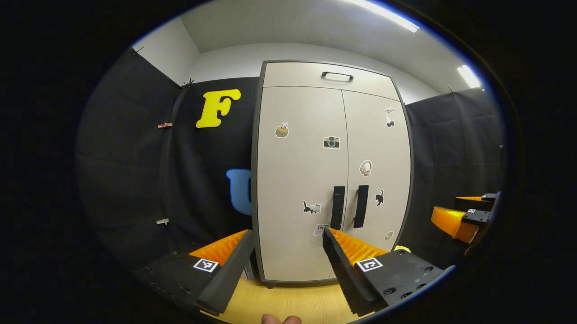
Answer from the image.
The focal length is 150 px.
Prompt: Give me the range from the camera to the spot at pixel column 287, row 132. No need to be exact. Reply in plain English.
Response: 387 mm from the camera.

Prompt: What's the camera depth reading for the spot at pixel column 398, row 145? No need to be exact. Reply in plain English.
Response: Depth: 371 mm.

Prompt: Nearer to camera: the spot at pixel column 241, row 109, or the spot at pixel column 266, row 195? Reply in plain English.
Response: The nearer one is the spot at pixel column 266, row 195.

Prompt: Is the spot at pixel column 265, row 83 nearer than 900 mm to the camera or not? True or false?
Response: True.

Prompt: Distance of the spot at pixel column 241, row 109 relative to the spot at pixel column 318, row 153? No need to be exact. Reply in plain English.
Response: 655 mm

Prompt: Could you estimate how far the spot at pixel column 393, row 173 is from the camera? No need to be exact. Reply in plain English.
Response: About 368 mm from the camera.

Prompt: For this image, determine the depth of the spot at pixel column 318, row 153. No need to be exact. Reply in plain English.
Response: Roughly 383 mm.

Prompt: what is distance between the spot at pixel column 393, row 173 and the spot at pixel column 265, row 83
No need to be exact. Reply in plain English.
Response: They're about 530 mm apart.

